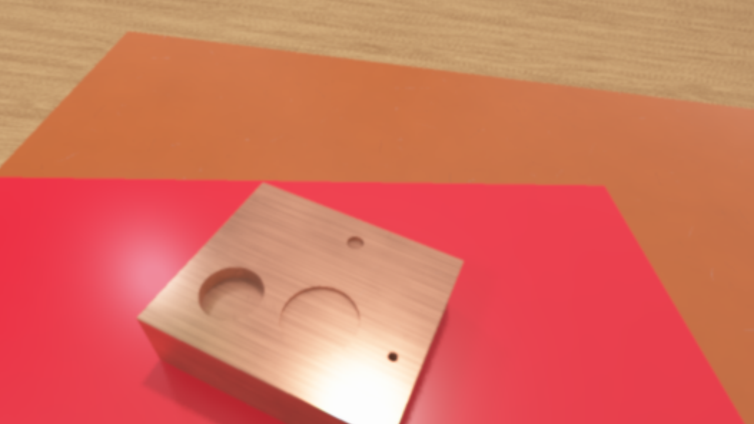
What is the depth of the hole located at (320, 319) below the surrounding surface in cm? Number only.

0.3

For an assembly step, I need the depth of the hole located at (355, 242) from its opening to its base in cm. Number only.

0.4

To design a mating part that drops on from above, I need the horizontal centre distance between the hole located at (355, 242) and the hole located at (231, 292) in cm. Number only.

8.4

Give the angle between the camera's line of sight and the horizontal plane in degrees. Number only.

46

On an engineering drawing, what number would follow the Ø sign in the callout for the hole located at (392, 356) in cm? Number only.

0.7

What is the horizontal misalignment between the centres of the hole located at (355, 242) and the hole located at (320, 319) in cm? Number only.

6.2

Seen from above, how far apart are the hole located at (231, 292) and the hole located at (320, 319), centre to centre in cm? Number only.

5.5

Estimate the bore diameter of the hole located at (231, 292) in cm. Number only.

3.8

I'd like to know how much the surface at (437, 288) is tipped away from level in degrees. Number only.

0

